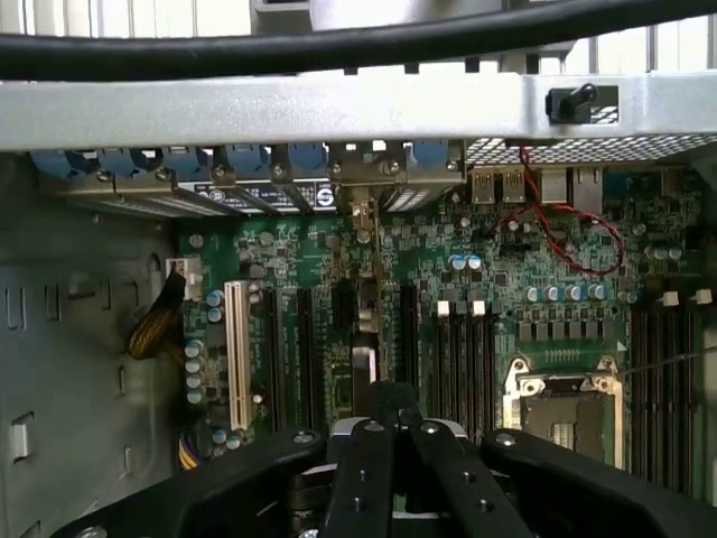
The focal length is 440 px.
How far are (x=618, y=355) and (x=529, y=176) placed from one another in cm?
12.8

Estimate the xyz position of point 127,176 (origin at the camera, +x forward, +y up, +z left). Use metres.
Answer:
(0.149, 0.033, 0.078)

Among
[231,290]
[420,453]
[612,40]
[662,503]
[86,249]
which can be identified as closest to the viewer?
[662,503]

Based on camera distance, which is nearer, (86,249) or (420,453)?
(420,453)

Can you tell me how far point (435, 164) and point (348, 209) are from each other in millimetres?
96

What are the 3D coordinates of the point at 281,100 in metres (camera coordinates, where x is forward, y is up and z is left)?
(0.111, 0.044, 0.019)

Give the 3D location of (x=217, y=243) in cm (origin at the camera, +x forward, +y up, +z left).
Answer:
(26.5, 1.8, 8.4)

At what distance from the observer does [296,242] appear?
0.27 metres

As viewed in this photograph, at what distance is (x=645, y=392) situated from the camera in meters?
0.27

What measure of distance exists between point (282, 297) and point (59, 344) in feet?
0.40

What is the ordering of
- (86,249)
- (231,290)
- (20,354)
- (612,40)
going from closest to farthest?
(20,354), (86,249), (231,290), (612,40)

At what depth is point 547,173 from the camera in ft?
0.78

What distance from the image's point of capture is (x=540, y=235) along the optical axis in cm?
26.8

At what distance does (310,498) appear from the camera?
10.1 centimetres

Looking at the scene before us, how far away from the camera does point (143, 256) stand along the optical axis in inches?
9.31

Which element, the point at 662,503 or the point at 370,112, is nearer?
the point at 662,503

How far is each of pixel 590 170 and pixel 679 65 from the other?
130 mm

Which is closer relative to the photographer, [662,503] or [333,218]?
[662,503]

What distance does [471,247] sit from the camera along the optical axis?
26.8cm

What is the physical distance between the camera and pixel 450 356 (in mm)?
267

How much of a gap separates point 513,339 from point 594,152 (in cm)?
12.1

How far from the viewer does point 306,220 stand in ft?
0.87

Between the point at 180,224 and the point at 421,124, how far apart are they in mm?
194
